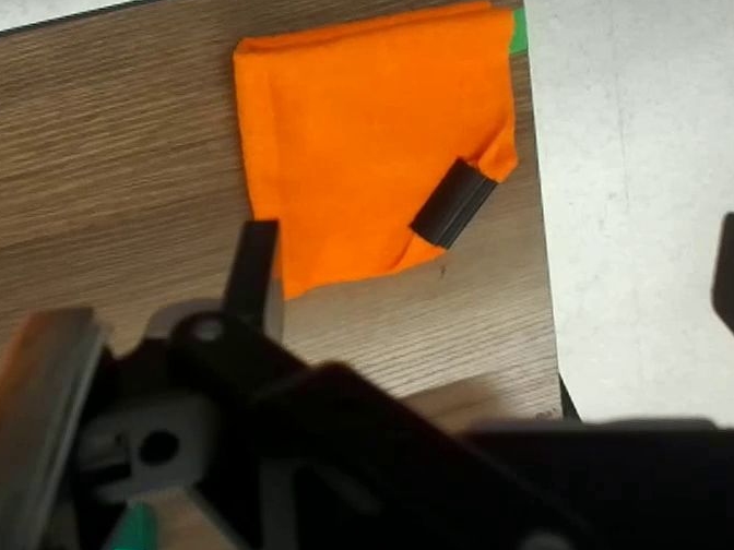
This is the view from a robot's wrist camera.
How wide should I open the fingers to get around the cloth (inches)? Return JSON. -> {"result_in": 6.1}
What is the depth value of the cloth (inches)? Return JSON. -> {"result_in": 17.5}
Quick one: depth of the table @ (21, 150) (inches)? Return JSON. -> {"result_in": 16.1}
